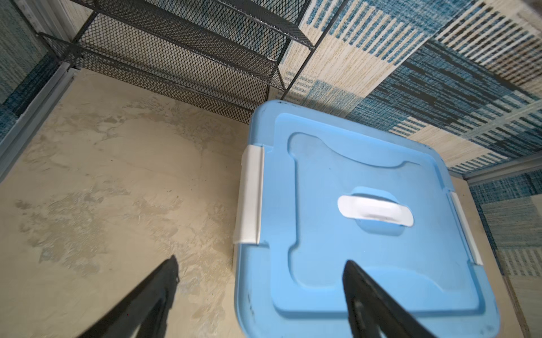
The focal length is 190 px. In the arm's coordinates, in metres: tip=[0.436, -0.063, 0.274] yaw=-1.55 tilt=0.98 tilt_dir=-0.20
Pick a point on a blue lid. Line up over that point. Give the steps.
Blue lid: at (366, 239)
Going straight down, the gripper lands at: (209, 271)
Error right in the image ≈ 0.151 m
Error up in the image ≈ 0.027 m
Image right, in the arm's axes = (cos(yaw), sin(yaw)) = (cos(-1.55), sin(-1.55)) = (0.021, -1.000)
Image up, in the arm's axes = (-sin(yaw), cos(yaw)) = (1.000, 0.021)
Move = error right * image right + error up * image up = 0.151 * (0.021, -1.000) + 0.027 * (1.000, 0.021) = (0.030, -0.150) m
Target = tip + move = (0.436, -0.063) + (0.030, -0.150) = (0.466, -0.213) m
Distance to move = sqrt(0.030^2 + (-0.150)^2) = 0.153 m
Already lined up (within 0.02 m)? 0.153 >= 0.02, so no
